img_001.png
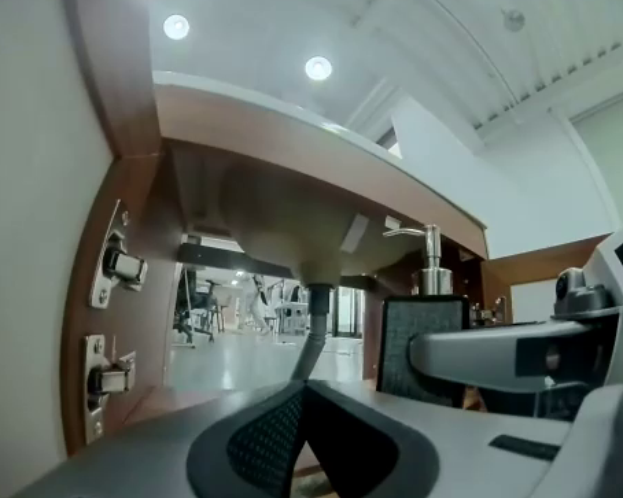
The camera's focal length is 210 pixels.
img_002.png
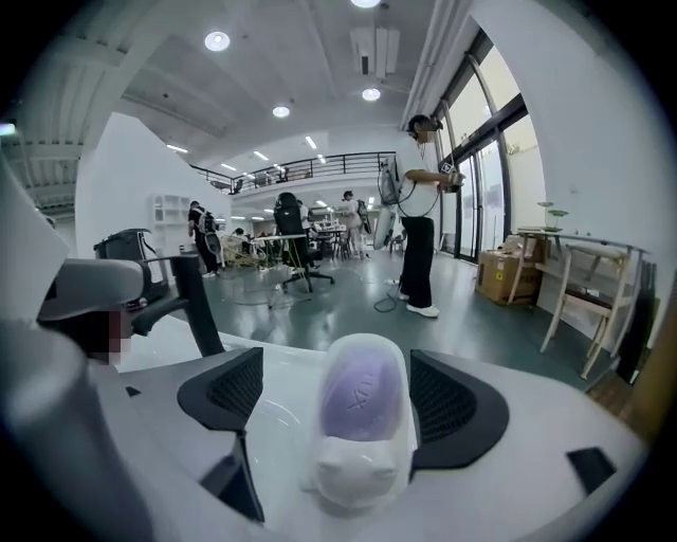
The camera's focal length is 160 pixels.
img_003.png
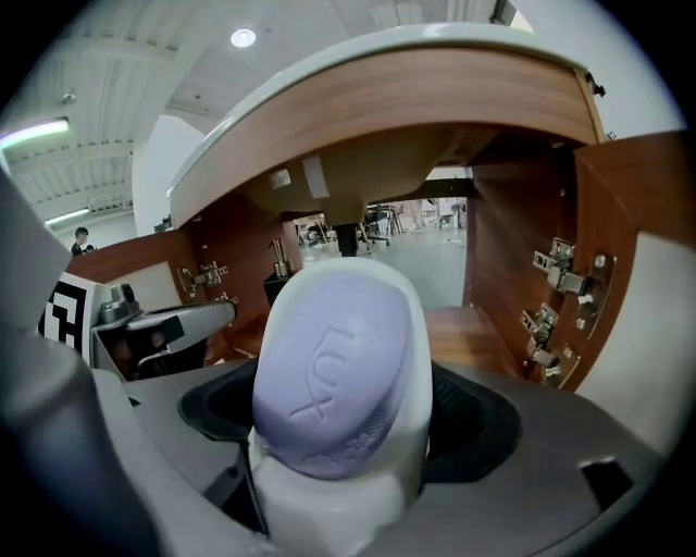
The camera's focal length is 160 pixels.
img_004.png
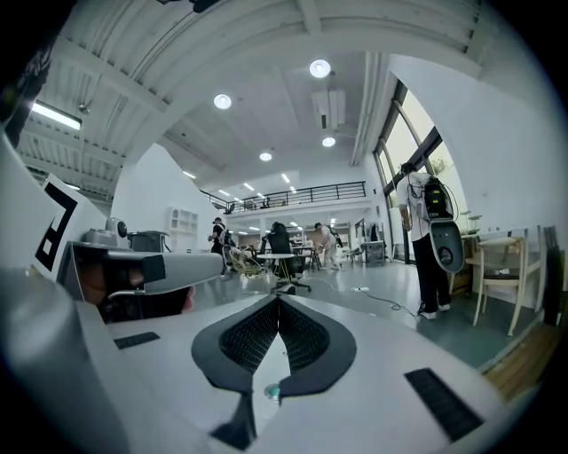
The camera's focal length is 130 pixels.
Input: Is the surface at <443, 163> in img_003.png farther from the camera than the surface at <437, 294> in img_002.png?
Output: no
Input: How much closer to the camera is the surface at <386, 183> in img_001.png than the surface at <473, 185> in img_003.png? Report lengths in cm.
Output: 5 cm
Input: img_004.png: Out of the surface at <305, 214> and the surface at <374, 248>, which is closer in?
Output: the surface at <374, 248>
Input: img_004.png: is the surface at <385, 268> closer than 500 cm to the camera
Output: yes
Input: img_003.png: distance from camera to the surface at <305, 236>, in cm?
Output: approx. 418 cm
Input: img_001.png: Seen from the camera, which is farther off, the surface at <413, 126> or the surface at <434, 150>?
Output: the surface at <413, 126>
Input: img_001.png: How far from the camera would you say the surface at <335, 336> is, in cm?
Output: approx. 453 cm
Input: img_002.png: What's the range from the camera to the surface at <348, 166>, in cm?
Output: approx. 511 cm
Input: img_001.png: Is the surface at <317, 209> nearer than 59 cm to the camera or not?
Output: yes
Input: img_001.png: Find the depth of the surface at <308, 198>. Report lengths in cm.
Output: approx. 27 cm
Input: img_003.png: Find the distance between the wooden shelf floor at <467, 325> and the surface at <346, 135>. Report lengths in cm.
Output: approx. 36 cm
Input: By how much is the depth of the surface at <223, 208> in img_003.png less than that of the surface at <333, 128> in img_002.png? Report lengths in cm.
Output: 435 cm
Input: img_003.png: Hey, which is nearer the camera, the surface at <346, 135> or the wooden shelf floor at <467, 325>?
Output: the surface at <346, 135>
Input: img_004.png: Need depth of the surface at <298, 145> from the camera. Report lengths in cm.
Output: approx. 560 cm
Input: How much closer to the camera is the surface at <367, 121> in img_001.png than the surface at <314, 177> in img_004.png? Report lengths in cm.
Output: 197 cm
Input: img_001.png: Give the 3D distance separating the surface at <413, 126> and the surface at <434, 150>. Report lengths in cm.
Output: approx. 79 cm
